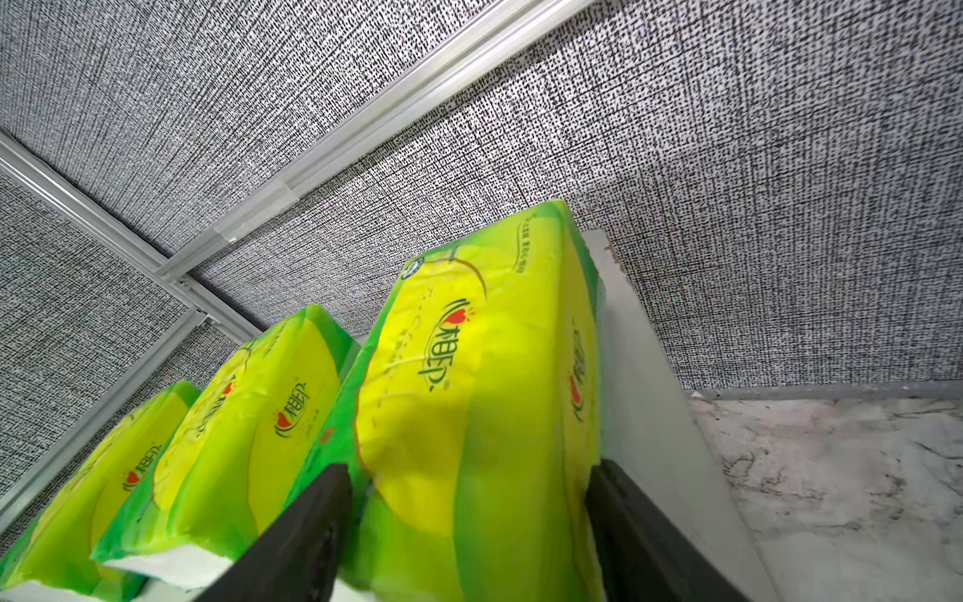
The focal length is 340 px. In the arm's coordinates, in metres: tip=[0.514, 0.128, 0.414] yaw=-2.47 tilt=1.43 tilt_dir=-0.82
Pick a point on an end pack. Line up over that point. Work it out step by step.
End pack: at (479, 375)
Going straight down, the gripper lands at: (470, 484)
Gap right in the picture: about 0.013 m
Gap up in the picture: about 0.018 m
Picture right, in the arm's axes = (cos(yaw), sin(yaw)) = (cos(-2.47), sin(-2.47)) = (-0.783, -0.622)
Picture up, in the arm's axes = (-sin(yaw), cos(yaw)) = (0.622, -0.783)
Move = gap right * picture right + gap up * picture up = 0.013 * (-0.783, -0.622) + 0.018 * (0.622, -0.783) = (0.001, -0.022) m
New position = tip + move = (0.514, 0.128) + (0.001, -0.022) = (0.515, 0.106) m
Distance to move = sqrt(0.001^2 + (-0.022)^2) = 0.022 m
Lined up already (within 0.02 m)? 0.022 >= 0.02, so no
